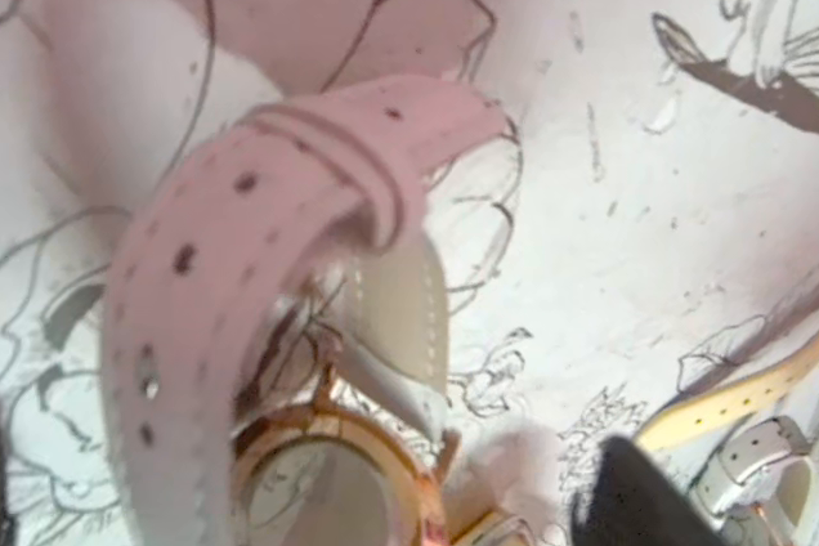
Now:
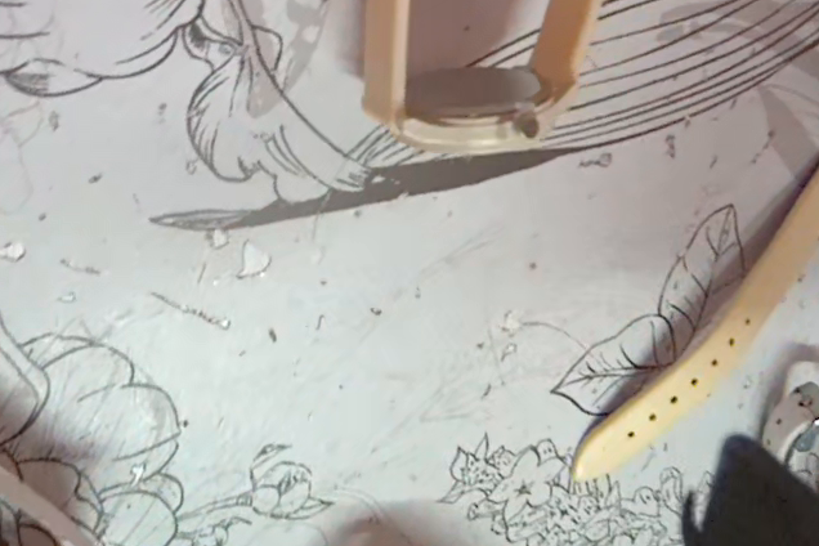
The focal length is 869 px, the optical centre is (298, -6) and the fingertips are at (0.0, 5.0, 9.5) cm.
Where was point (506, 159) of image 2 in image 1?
out of view
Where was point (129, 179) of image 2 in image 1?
out of view
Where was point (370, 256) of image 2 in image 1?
[714, 163]
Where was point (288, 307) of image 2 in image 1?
[641, 184]
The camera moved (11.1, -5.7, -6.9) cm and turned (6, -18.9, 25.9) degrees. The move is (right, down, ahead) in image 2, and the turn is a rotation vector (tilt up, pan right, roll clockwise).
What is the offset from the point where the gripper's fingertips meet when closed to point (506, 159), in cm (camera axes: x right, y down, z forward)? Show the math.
In image 1: out of view, so can't triangulate
Depth by eye ≈ 19.7 cm
Right of the camera ≈ 4.7 cm
Down from the camera ≈ 3.5 cm
Offset = (right, down, depth) - fingertips = (4.7, 3.5, 19.7) - (0.0, 5.0, 9.5) = (4.7, -1.5, 10.2) cm
Would closing now pinch that exact spot? no
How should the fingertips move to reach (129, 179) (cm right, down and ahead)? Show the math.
In image 1: out of view, so can't triangulate
Depth by eye ≈ 16.3 cm
Right of the camera ≈ -3.2 cm
Down from the camera ≈ 3.3 cm
Offset = (right, down, depth) - fingertips = (-3.2, 3.3, 16.3) - (0.0, 5.0, 9.5) = (-3.2, -1.7, 6.8) cm
Would closing now pinch that exact spot? no
